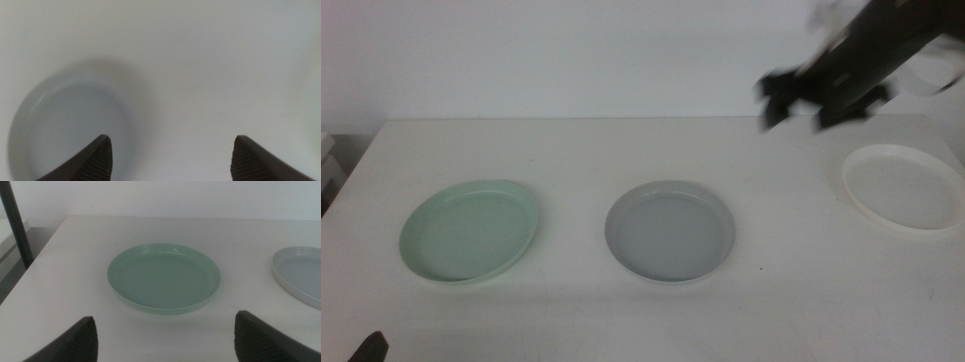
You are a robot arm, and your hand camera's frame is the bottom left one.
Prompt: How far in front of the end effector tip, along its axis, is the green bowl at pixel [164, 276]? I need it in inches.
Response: Approx. 9.9in

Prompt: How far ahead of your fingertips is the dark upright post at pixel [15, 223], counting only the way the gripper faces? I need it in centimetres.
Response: Approx. 27.0cm

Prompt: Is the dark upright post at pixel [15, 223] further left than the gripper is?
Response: Yes

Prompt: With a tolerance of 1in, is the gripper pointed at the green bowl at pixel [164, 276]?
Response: No

